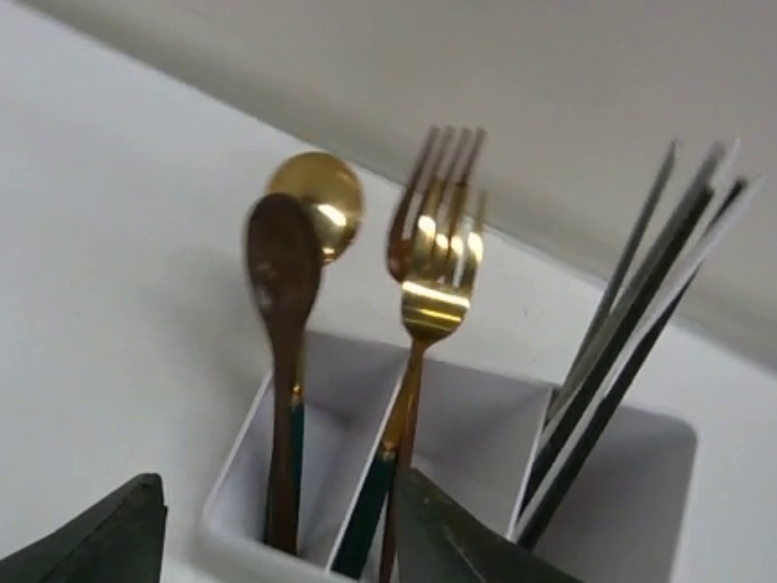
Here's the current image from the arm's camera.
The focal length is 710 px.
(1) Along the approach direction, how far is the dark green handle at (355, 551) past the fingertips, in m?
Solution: approximately 0.051 m
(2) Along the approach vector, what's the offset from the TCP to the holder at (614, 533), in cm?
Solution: approximately 4.6 cm
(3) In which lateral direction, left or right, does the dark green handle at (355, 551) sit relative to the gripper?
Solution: right
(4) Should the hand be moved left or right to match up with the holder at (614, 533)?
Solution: right
